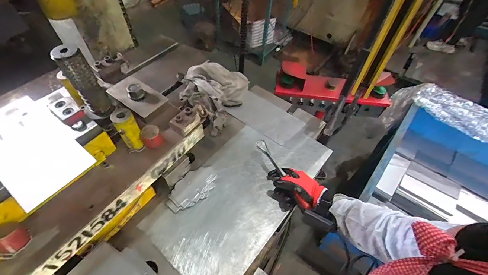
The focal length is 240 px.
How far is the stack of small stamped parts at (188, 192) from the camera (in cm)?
61.3
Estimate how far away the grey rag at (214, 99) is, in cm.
81.0
